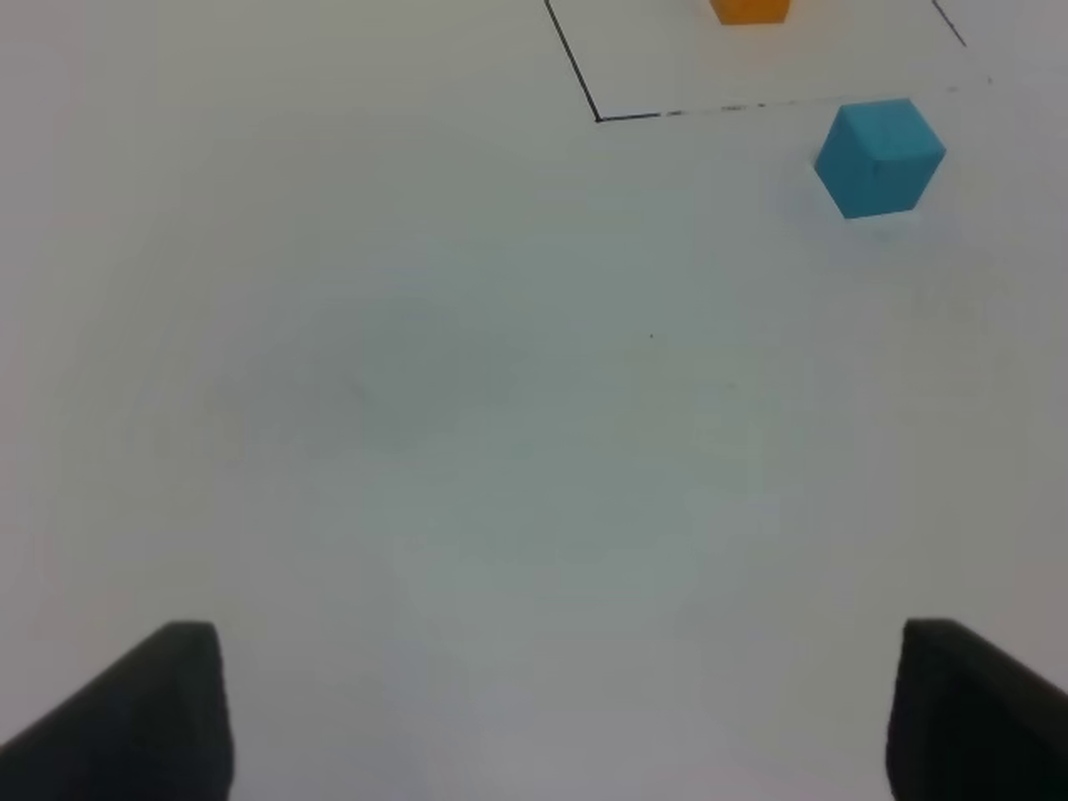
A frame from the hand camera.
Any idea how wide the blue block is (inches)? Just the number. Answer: 2.5
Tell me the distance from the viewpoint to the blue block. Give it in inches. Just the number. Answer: 18.6
